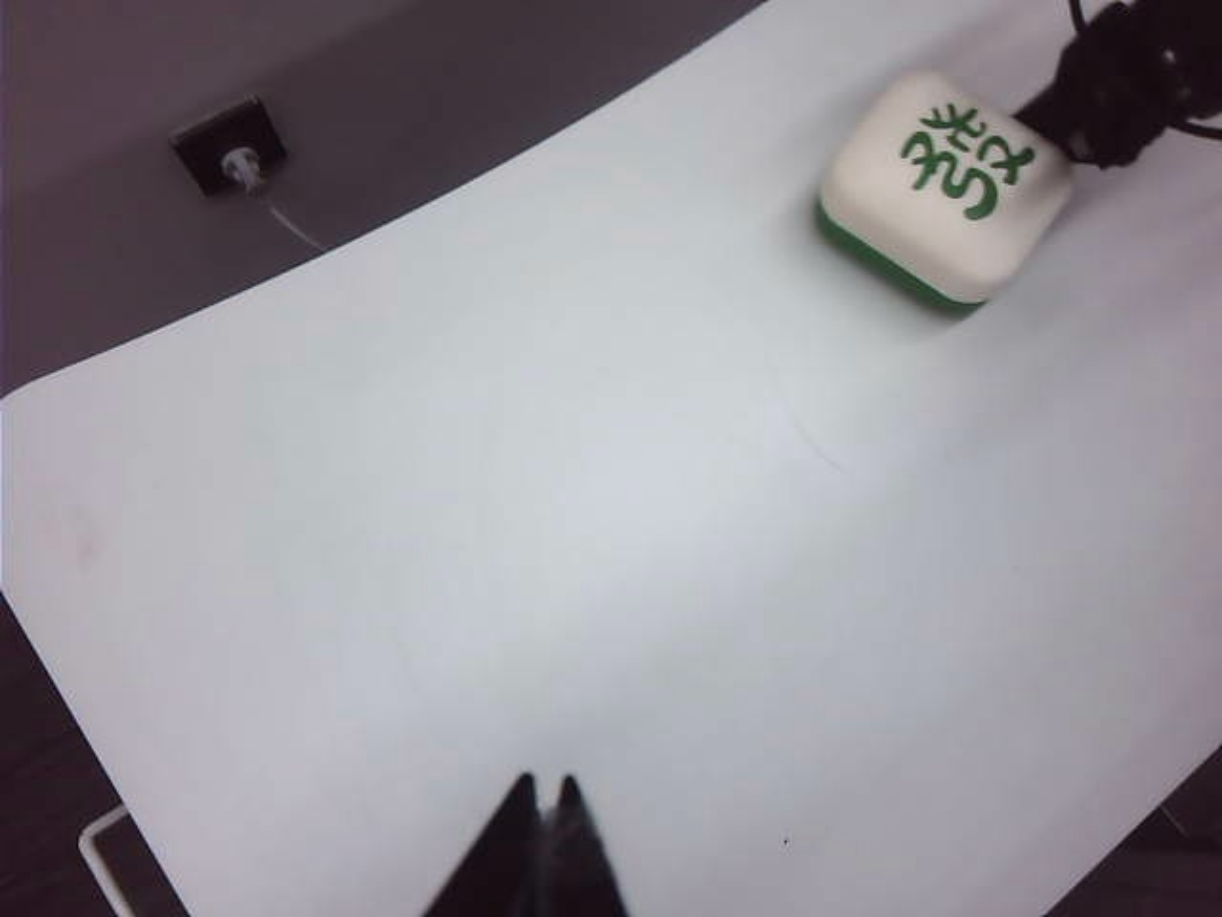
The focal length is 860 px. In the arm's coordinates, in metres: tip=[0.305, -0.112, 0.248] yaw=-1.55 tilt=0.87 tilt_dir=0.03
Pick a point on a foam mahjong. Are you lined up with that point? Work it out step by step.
Foam mahjong: pixel (946, 188)
Going straight down, the gripper lands at: (605, 794)
Offset right in the image ≈ 0.155 m
Offset up in the image ≈ 0.275 m
Image right, in the arm's axes = (cos(yaw), sin(yaw)) = (cos(-1.55), sin(-1.55)) = (0.021, -1.000)
Image up, in the arm's axes = (-sin(yaw), cos(yaw)) = (1.000, 0.021)
Move = offset right × image right + offset up × image up = 0.155 × (0.021, -1.000) + 0.275 × (1.000, 0.021) = (0.278, -0.149) m
New position = tip + move = (0.305, -0.112) + (0.278, -0.149) = (0.583, -0.261) m
Length of the move = √(0.278² + (-0.149)²) = 0.315 m
Lined up (within 0.02 m)? 0.315 ≥ 0.02, so no
